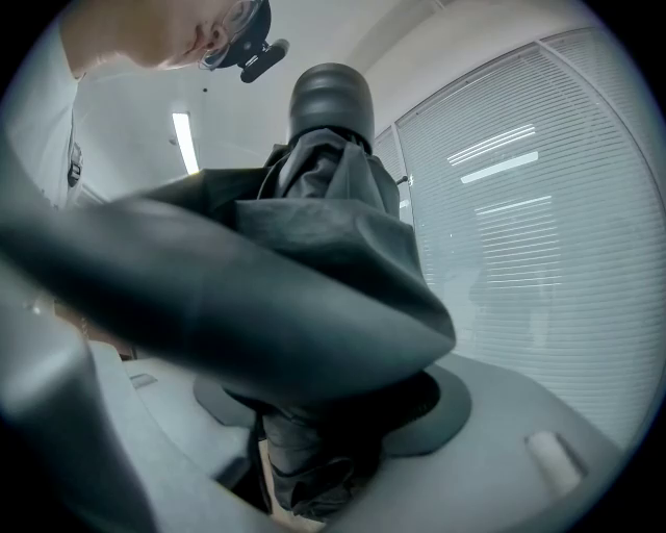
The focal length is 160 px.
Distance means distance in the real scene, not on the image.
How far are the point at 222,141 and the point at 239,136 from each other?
0.946 feet

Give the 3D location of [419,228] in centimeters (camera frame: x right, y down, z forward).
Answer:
(49.0, -20.3, 81.8)

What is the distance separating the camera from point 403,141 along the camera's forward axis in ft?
3.060

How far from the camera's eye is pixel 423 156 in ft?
2.622

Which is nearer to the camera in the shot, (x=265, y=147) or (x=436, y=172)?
(x=436, y=172)

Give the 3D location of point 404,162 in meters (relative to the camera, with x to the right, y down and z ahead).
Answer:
(0.488, -0.701, 0.925)

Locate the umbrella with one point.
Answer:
(333, 239)

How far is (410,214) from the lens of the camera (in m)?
0.870

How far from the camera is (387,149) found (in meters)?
1.076

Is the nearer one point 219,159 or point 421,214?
point 421,214

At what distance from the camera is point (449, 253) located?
2.177 ft

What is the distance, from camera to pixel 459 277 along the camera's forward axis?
611 mm

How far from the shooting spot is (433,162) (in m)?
0.740

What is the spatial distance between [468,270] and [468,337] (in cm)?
30.1

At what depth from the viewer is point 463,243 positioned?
1.981 feet

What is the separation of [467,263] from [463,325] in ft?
0.907

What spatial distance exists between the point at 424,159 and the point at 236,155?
255.6cm

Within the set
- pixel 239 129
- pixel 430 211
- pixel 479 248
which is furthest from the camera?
pixel 239 129
